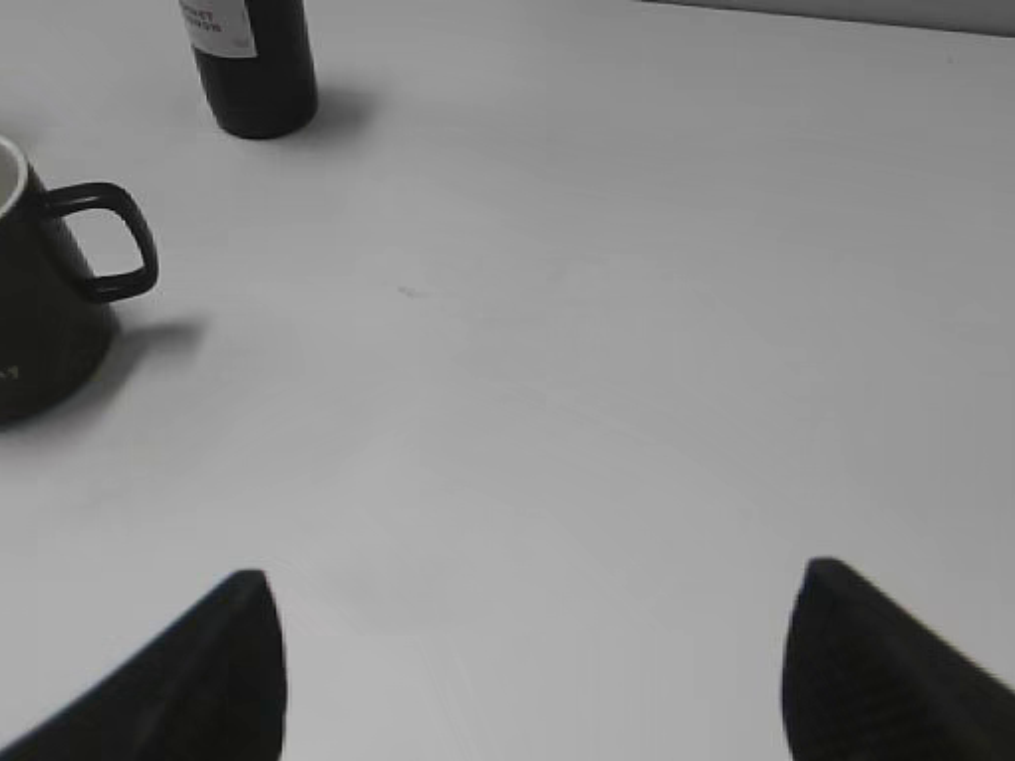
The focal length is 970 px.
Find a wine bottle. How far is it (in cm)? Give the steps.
Pixel: (253, 50)
Edges: (202, 73), (310, 54)
Span in pixels = √((310 - 202)² + (73 - 54)²) = 110 px
Real span ≈ 5.5 cm
Distance = focal length · real span / span in pixels = 970 · 5.5 / 110 = 48.5 cm
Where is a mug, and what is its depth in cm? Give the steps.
Pixel: (14, 326)
Edges: (33, 171), (33, 414)
Span in pixels = 414 - 171 = 243 px
Real span ≈ 9.5 cm
Distance = focal length · real span / span in pixels = 970 · 9.5 / 243 = 37.9 cm
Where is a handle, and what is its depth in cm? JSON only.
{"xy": [84, 197], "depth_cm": 38.0}
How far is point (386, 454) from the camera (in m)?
0.392
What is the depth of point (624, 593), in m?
0.354
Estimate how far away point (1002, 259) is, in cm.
47.1
